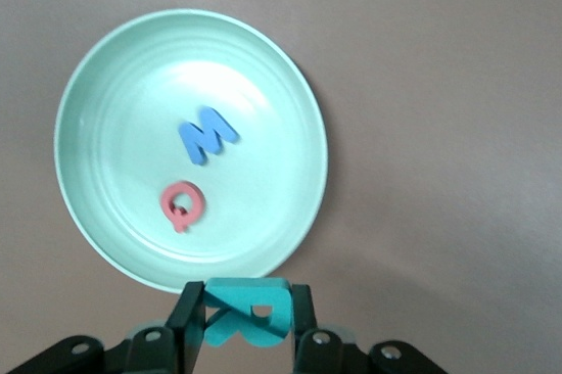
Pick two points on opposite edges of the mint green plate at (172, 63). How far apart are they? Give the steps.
Actual size ≈ 19.9 cm
Edges: (56, 171), (323, 124)
Apparent size = √((323 − 56)² + (171 − 124)²) = 271 px
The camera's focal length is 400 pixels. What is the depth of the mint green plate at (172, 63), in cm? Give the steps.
Distance = focal length × actual size ÷ apparent size = 400 × 19.9 ÷ 271 = 29.4 cm
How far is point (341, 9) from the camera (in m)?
0.271
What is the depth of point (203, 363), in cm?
32.0
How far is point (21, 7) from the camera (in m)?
0.308
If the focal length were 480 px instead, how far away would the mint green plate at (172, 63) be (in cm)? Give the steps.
Distance = focal length × actual size ÷ apparent size = 480 × 19.9 ÷ 271 = 35.2 cm
